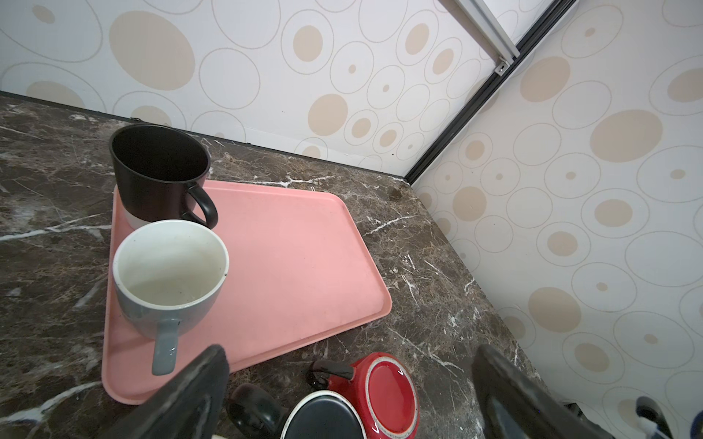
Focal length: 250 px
**Question:** need to line the fingers up with the pink tray at column 304, row 288, which way, left or right?
**Answer:** Easy: left.

**Question:** sideways + vertical offset from gripper axis to the black mug at column 159, row 159
(Unit: cm)
**Answer:** 23.2 cm left and 1.3 cm up, then it's aligned.

**Question:** how much further forward from the gripper tips to the pink tray at column 304, row 288
(Unit: cm)
**Answer:** About 22.9 cm, forward only.

**Question:** State the distance between the gripper fingertips and the handle at column 196, row 191. (Unit: cm)
**Answer:** It's 25.5 cm.

**Question:** How much more forward travel do the fingers need to be level with the black mug at column 159, row 159 in cm?
**Answer:** 23.9 cm from the fingertips.

**Question:** Report the distance the gray mug at column 172, row 258 lies ahead of the fingertips along the gripper's heading. (Unit: cm)
**Answer:** I'd say 14.4 cm.

